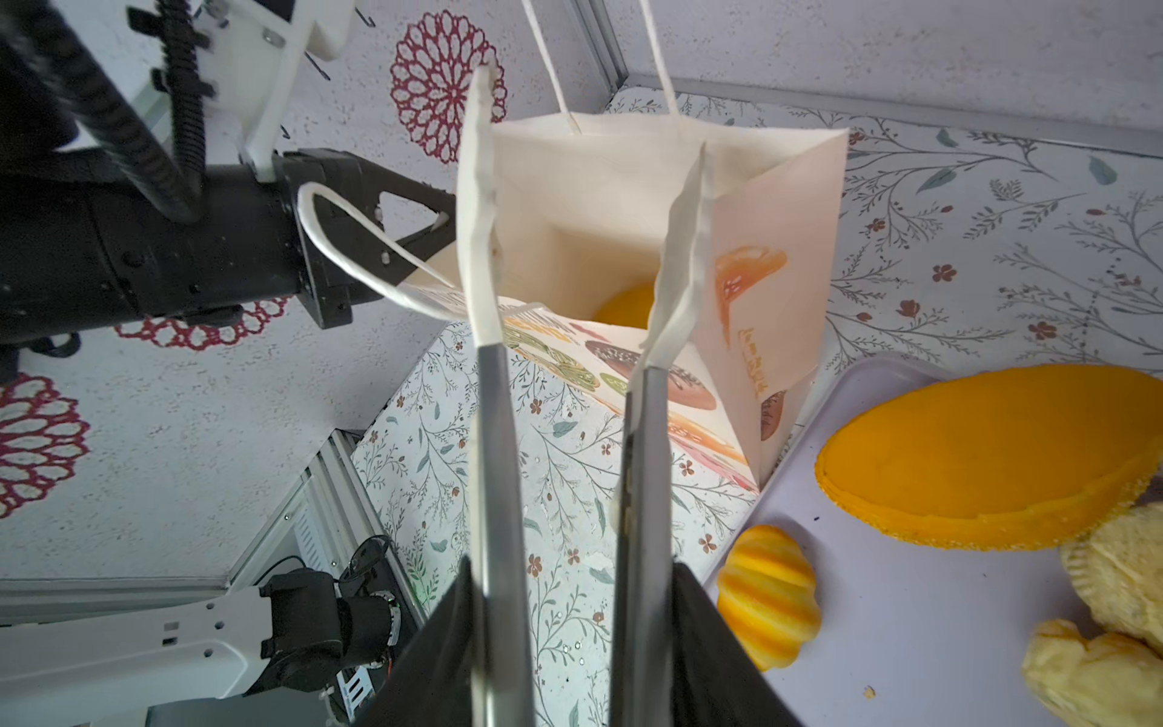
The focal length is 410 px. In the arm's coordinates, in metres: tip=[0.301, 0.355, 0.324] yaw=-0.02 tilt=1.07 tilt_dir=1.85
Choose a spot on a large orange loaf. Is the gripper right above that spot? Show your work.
Large orange loaf: pixel (982, 453)
Spot straight below the gripper: (573, 586)
Offset right in the picture ~ 0.156 m
Offset up in the picture ~ 0.070 m
Picture right, in the arm's axes = (cos(yaw), sin(yaw)) = (cos(-0.02), sin(-0.02)) = (1.000, -0.020)
Picture up, in the arm's axes = (-sin(yaw), cos(yaw)) = (0.020, 1.000)
Move = offset right * picture right + offset up * picture up = 0.156 * (1.000, -0.020) + 0.070 * (0.020, 1.000) = (0.157, 0.067) m
Goal = tip + move = (0.301, 0.355) + (0.157, 0.067) = (0.458, 0.422) m
Length of the move = sqrt(0.157**2 + 0.067**2) = 0.171 m
Lined up (within 0.02 m)? 0.171 >= 0.02, so no
